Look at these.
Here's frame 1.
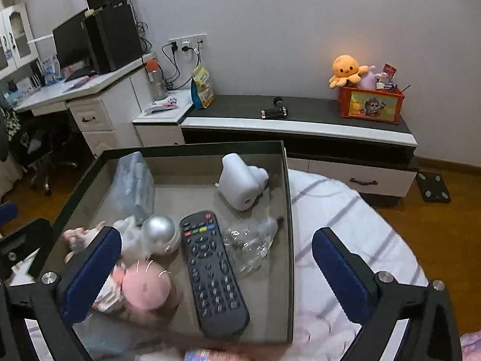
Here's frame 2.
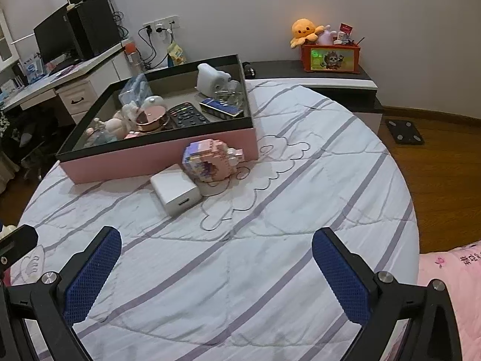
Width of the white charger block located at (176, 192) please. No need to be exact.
Around 4 centimeters
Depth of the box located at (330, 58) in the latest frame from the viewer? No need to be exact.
Around 100 centimeters
